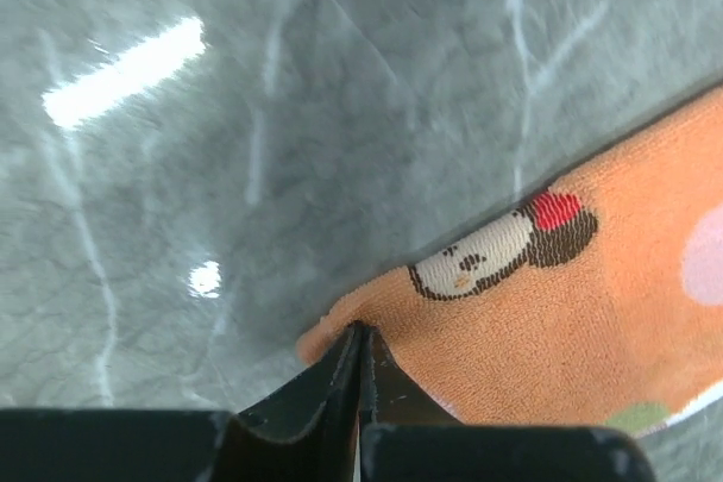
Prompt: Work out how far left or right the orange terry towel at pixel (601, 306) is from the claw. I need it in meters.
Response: 0.084 m right.

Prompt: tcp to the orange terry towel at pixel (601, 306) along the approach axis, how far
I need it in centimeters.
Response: 1.6 cm in the pointing direction.

